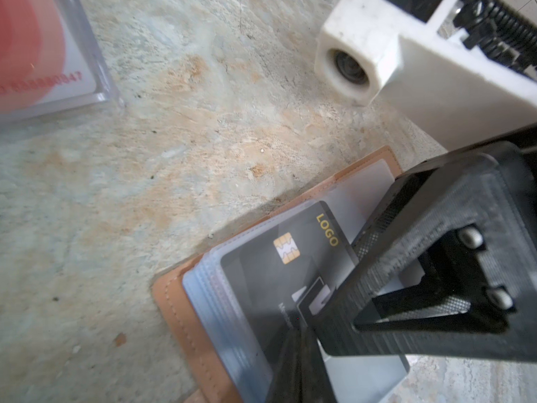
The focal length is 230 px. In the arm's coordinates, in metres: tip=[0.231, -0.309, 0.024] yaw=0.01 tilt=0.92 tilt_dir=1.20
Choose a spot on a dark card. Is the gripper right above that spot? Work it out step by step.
Dark card: pixel (277, 271)
Where the gripper would land: (288, 332)
Error right in the image ~ -0.011 m
Error up in the image ~ 0.023 m
Image right, in the arm's axes = (cos(yaw), sin(yaw)) = (cos(0.01), sin(0.01)) = (1.000, 0.010)
Image up, in the arm's axes = (-sin(yaw), cos(yaw)) = (-0.010, 1.000)
Move = error right * image right + error up * image up = -0.011 * (1.000, 0.010) + 0.023 * (-0.010, 1.000) = (-0.011, 0.023) m
Target = tip + move = (0.231, -0.309) + (-0.011, 0.023) = (0.220, -0.286) m
Distance to move = sqrt((-0.011)**2 + 0.023**2) = 0.025 m
Lined up (within 0.02 m)? 0.025 >= 0.02, so no
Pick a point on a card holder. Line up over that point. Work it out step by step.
Card holder: pixel (177, 320)
Where the gripper would land: (288, 332)
Error right in the image ~ -0.046 m
Error up in the image ~ 0.005 m
Image right, in the arm's axes = (cos(yaw), sin(yaw)) = (cos(0.01), sin(0.01)) = (1.000, 0.010)
Image up, in the arm's axes = (-sin(yaw), cos(yaw)) = (-0.010, 1.000)
Move = error right * image right + error up * image up = -0.046 * (1.000, 0.010) + 0.005 * (-0.010, 1.000) = (-0.046, 0.005) m
Target = tip + move = (0.231, -0.309) + (-0.046, 0.005) = (0.185, -0.304) m
Distance to move = sqrt((-0.046)**2 + 0.005**2) = 0.046 m
Lined up before the move (within 0.02 m)? 0.046 >= 0.02, so no
